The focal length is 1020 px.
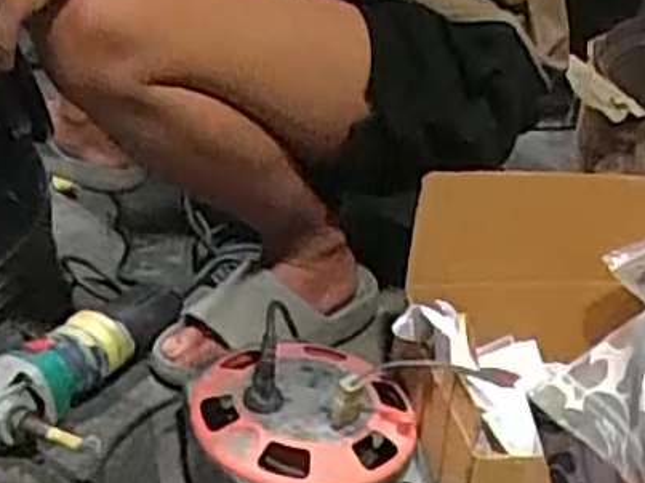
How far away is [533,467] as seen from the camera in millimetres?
808

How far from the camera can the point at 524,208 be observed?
38.73 inches

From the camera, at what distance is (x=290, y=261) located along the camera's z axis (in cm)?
106.6

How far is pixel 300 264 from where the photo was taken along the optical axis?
107.7 cm

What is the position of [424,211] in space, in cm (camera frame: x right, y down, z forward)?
(9.8, -2.8, 97.2)

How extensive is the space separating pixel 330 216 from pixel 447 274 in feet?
0.439

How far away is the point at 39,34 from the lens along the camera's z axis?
0.787 metres

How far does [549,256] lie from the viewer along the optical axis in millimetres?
1041

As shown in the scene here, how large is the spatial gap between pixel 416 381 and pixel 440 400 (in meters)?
0.093

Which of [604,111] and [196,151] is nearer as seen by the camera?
[196,151]

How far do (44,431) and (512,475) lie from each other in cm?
41.8

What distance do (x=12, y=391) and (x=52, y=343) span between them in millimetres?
69

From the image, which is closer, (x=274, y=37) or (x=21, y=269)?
(x=274, y=37)

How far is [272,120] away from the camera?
918 millimetres

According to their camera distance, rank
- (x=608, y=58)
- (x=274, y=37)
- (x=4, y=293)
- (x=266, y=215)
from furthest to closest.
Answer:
(x=608, y=58), (x=4, y=293), (x=266, y=215), (x=274, y=37)

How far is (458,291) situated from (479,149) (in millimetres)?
172

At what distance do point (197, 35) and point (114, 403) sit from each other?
1.367 feet

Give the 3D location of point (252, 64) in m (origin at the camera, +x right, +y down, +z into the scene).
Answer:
(-0.059, -0.149, 0.873)

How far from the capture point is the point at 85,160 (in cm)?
138.8

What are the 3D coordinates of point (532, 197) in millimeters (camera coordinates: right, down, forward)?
(200, -41, 971)

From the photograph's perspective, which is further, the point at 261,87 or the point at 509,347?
the point at 509,347

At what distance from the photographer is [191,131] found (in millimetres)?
841

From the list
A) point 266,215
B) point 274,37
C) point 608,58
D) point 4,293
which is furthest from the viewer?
point 608,58
